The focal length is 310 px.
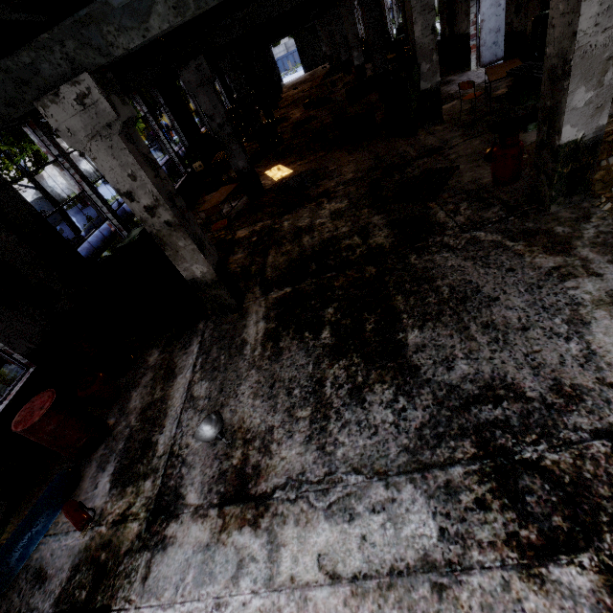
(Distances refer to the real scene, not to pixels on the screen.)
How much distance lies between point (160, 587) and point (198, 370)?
110 inches

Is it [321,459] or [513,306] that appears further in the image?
[513,306]

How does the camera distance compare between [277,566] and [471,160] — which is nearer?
[277,566]

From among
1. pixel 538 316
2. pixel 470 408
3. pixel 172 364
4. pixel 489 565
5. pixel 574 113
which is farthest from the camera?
pixel 172 364

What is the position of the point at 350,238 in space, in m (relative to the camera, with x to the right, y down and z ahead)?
(0.92, -1.42, 6.46)

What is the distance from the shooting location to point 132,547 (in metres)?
3.45

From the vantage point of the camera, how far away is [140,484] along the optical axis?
13.2 ft

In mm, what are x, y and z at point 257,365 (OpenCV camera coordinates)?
(-771, 920, 4789)

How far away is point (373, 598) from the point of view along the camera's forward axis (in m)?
2.45

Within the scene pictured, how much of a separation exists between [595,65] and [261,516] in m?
6.41

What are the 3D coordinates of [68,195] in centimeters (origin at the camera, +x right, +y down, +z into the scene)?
(-2521, -1172, 3247)

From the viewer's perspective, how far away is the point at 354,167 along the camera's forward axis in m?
9.30

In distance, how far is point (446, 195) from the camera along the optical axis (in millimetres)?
6289

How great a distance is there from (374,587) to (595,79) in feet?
19.6

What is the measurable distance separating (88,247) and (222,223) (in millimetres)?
4784

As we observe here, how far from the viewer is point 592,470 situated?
252cm

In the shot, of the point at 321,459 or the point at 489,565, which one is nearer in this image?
the point at 489,565

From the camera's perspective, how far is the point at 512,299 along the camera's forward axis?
3.96 meters

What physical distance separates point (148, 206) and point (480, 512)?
5.37 meters

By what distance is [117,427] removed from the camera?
493 centimetres

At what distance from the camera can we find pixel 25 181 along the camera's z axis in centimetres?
2883

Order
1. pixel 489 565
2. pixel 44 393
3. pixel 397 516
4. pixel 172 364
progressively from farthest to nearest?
pixel 172 364 → pixel 44 393 → pixel 397 516 → pixel 489 565

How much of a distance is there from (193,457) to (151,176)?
3.92m
